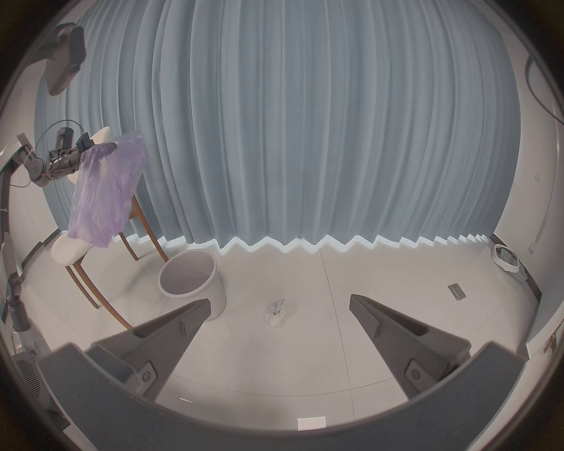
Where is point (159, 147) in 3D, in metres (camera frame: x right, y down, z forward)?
(-0.621, -0.407, 0.590)

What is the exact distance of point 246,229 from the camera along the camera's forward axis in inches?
34.26

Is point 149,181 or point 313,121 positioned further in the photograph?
point 149,181

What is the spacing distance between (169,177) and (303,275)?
0.887m

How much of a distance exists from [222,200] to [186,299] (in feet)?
1.864

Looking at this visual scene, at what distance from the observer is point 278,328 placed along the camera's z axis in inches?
21.18

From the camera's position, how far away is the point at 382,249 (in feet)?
2.960

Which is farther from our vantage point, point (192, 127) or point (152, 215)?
point (152, 215)

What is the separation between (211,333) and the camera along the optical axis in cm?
50.2

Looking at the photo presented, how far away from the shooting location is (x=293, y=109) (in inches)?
22.40

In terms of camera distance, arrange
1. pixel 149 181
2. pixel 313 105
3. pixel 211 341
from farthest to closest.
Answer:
pixel 149 181 > pixel 313 105 > pixel 211 341

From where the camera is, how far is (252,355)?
445 mm

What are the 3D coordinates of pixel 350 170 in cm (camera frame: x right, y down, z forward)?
(35.3, -29.3, 71.0)

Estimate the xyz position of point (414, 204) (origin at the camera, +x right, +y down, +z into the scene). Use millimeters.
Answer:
(839, -143, 762)

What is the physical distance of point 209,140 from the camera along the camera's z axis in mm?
634

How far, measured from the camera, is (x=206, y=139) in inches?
24.45

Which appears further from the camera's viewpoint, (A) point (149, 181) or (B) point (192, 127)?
(A) point (149, 181)

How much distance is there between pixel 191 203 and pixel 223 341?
71.8cm

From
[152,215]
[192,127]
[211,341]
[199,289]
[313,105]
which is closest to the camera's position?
[199,289]

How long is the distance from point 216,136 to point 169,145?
9.74 inches

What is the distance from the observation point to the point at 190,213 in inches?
32.39

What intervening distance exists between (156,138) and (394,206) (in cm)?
142.8

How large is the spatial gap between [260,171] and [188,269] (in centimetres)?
58.8
